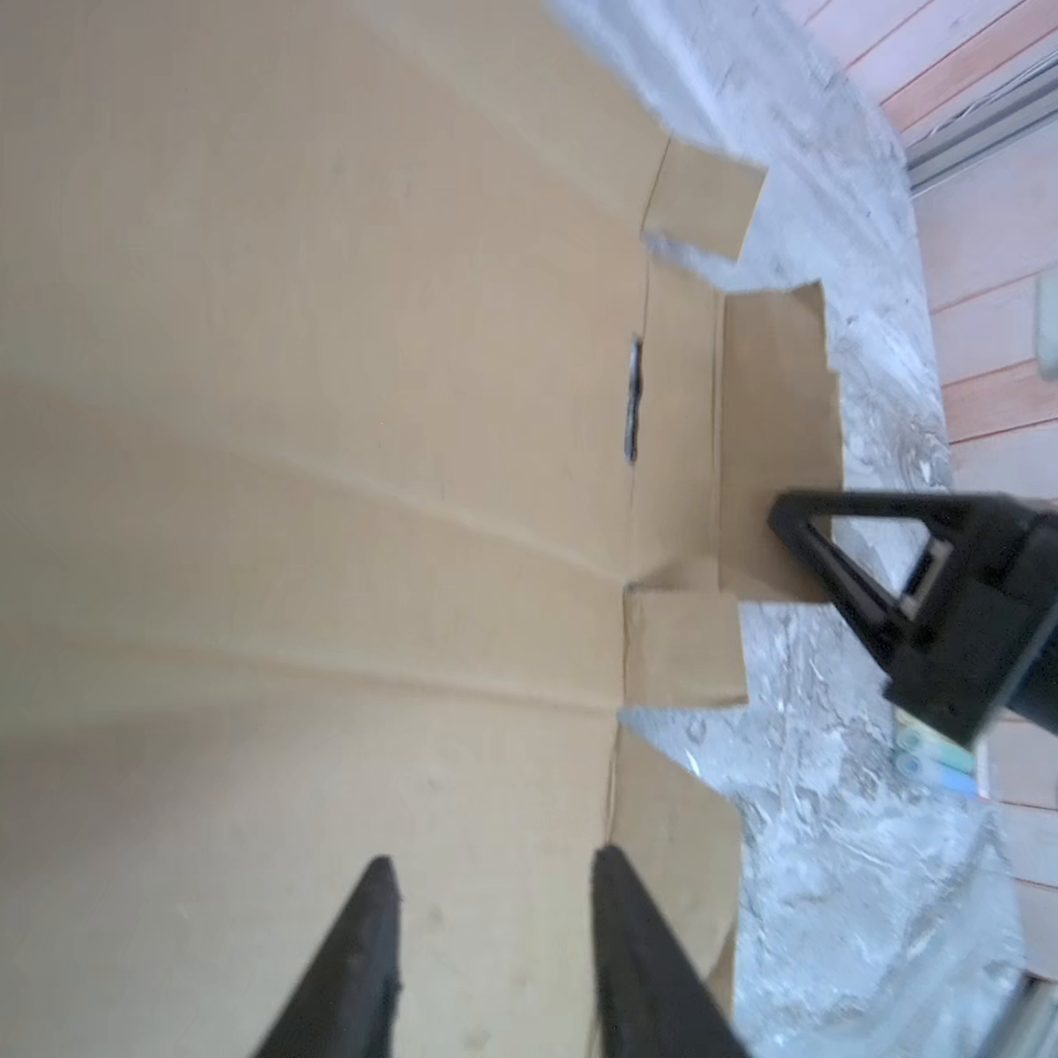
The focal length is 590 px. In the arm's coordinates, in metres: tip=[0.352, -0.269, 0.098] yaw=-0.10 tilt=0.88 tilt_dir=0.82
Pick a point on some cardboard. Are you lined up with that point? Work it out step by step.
Cardboard: at (167, 523)
Going straight down, the gripper lands at: (299, 800)
Error right in the image ≈ -0.039 m
Error up in the image ≈ 0.067 m
Image right, in the arm's axes = (cos(yaw), sin(yaw)) = (cos(-0.10), sin(-0.10)) = (0.995, -0.100)
Image up, in the arm's axes = (-sin(yaw), cos(yaw)) = (0.100, 0.995)
Move = error right × image right + error up × image up = -0.039 × (0.995, -0.100) + 0.067 × (0.100, 0.995) = (-0.032, 0.071) m
New position = tip + move = (0.352, -0.269) + (-0.032, 0.071) = (0.320, -0.198) m
Length of the move = √((-0.032)² + 0.071²) = 0.078 m
Lined up (within 0.02 m)? 0.078 ≥ 0.02, so no
